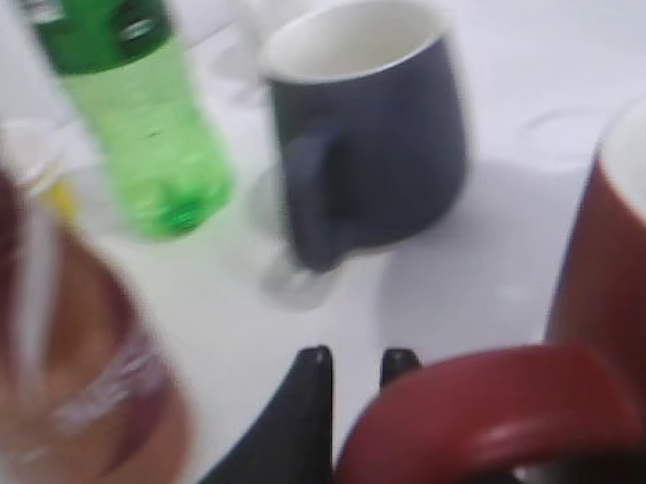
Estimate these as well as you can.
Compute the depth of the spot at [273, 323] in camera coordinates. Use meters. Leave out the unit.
0.271
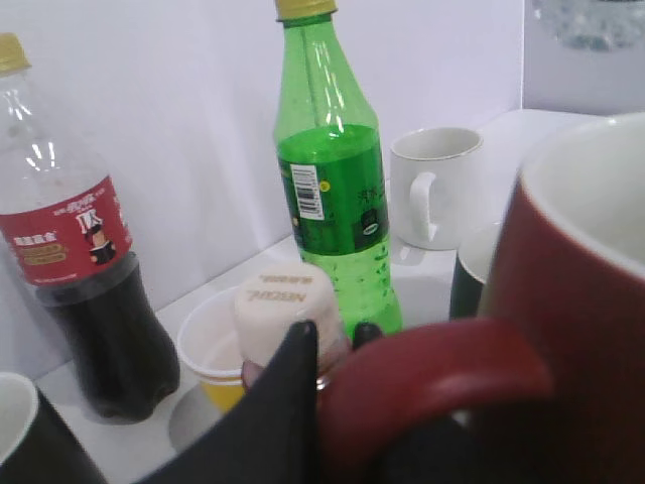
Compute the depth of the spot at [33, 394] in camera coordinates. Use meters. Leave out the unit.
0.232
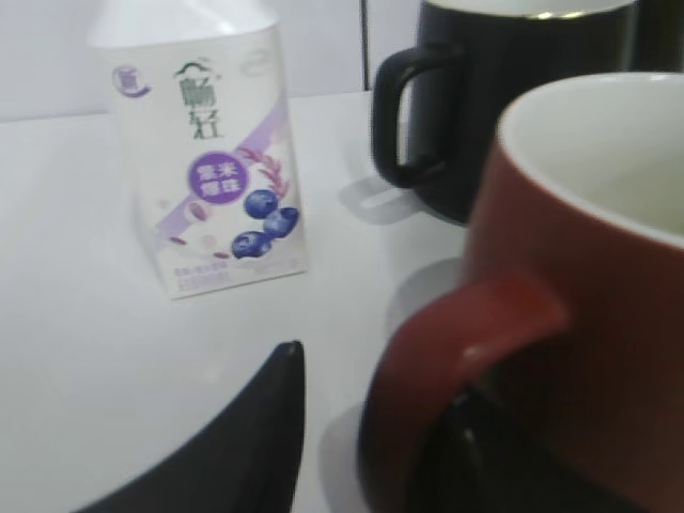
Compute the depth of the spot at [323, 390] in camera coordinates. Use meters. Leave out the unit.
0.159
